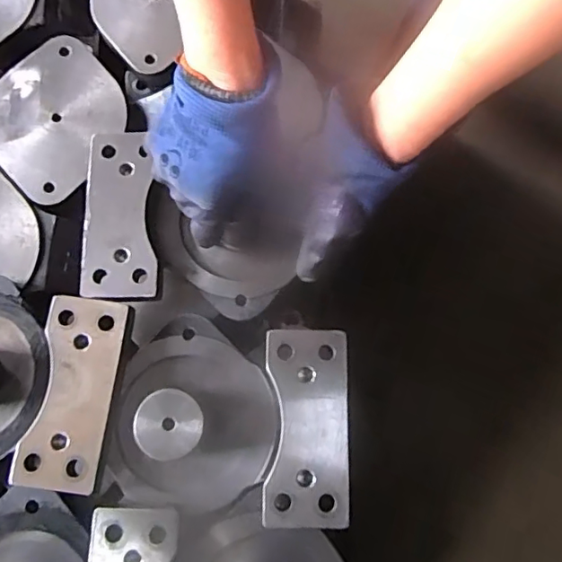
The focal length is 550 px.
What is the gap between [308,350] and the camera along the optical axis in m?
0.430

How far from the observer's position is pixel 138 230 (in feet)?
1.484

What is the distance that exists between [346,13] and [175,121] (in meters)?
0.844

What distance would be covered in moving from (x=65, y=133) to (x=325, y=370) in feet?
1.086

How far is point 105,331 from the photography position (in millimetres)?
432

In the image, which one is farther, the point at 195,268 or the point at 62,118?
the point at 62,118

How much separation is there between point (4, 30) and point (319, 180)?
1.229 ft

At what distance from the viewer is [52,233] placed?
505 mm

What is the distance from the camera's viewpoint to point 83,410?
0.419 m

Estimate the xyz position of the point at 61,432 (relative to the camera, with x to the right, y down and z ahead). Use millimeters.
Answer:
(-165, 114, 416)

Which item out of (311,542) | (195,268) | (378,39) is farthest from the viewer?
(378,39)

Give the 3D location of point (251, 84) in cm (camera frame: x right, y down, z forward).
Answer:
(-1.9, -12.5, 35.1)

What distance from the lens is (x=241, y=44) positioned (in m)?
0.336

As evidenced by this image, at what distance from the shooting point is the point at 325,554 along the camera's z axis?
418 mm

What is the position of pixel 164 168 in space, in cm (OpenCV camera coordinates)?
(-8.2, -7.9, 38.8)

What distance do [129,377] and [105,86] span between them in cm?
28.0

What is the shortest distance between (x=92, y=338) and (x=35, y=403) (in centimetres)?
7.1

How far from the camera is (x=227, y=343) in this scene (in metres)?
0.459

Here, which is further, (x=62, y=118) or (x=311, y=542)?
(x=62, y=118)

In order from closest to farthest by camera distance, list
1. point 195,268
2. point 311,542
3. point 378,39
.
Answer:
1. point 311,542
2. point 195,268
3. point 378,39

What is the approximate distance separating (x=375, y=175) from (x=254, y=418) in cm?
21.9

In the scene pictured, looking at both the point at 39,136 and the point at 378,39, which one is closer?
the point at 39,136

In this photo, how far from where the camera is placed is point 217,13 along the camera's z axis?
32.4cm
